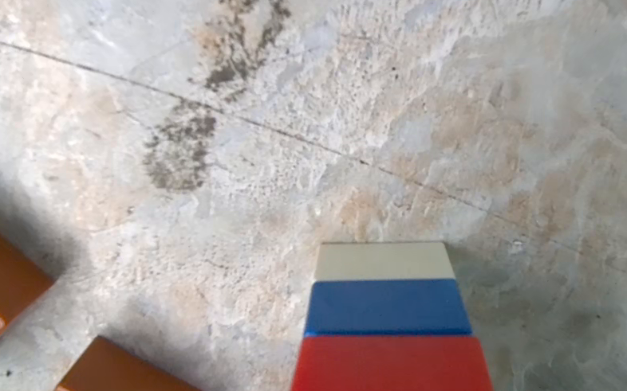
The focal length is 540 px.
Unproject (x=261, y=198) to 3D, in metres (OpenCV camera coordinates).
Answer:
(-0.011, 0.000, 0.133)

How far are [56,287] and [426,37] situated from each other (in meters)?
0.108

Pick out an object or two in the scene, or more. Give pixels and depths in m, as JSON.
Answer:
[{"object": "blue brick", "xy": [387, 307], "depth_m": 0.104}, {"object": "red brick", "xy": [388, 389], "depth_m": 0.081}, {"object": "white brick", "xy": [383, 261], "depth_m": 0.123}]

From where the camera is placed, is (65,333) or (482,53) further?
(65,333)

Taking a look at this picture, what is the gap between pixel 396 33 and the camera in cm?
11.8

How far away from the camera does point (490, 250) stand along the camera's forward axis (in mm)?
132

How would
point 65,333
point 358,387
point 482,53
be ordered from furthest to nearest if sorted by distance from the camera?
1. point 65,333
2. point 482,53
3. point 358,387

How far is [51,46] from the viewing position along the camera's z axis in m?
0.126

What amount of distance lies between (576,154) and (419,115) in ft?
0.129

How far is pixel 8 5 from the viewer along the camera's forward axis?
0.408 ft

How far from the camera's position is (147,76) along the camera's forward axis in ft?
0.414

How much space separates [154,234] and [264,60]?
1.92 inches

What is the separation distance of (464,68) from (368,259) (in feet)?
0.153

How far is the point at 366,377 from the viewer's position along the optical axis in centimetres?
8.4

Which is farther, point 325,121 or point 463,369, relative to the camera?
point 325,121

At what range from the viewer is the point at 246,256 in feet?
0.452

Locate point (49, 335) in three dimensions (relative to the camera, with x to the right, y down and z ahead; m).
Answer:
(-0.066, 0.033, 0.149)

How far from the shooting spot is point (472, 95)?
12.1cm
